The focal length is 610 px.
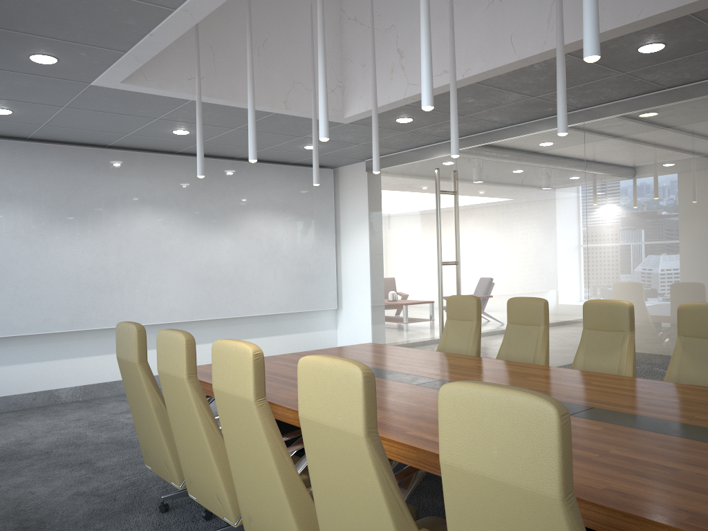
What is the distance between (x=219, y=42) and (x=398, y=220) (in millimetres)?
4344

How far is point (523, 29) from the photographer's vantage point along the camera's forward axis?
527 centimetres

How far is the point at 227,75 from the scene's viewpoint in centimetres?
632

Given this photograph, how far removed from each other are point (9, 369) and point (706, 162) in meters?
8.49

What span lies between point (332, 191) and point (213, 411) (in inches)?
186

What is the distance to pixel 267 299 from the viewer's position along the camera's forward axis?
10020 millimetres

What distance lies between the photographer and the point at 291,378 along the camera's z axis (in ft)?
15.6

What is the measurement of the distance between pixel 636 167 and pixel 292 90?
12.7 feet

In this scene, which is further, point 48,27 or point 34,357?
point 34,357

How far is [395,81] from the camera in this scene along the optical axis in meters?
6.54

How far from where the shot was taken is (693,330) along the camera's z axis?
4606 mm

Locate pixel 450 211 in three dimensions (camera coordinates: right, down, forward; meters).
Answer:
(1.40, -0.79, 8.87)

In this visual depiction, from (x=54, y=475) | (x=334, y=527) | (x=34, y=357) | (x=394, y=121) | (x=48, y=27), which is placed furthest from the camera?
(x=34, y=357)

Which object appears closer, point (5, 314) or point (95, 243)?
point (5, 314)

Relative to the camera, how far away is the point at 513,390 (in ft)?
5.62

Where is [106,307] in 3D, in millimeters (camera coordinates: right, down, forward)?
(-3407, 575, 8428)

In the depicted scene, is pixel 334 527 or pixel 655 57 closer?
pixel 334 527

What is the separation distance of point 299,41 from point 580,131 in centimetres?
344

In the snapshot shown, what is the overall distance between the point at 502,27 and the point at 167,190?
5.49 meters

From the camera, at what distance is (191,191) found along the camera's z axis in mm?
9224

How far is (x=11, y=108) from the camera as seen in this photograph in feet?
21.2

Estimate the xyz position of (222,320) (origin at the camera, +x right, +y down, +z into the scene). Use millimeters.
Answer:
(-2091, 872, 9732)

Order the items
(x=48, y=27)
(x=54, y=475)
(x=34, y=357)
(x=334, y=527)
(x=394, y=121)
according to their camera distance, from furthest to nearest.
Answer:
(x=34, y=357)
(x=394, y=121)
(x=54, y=475)
(x=48, y=27)
(x=334, y=527)
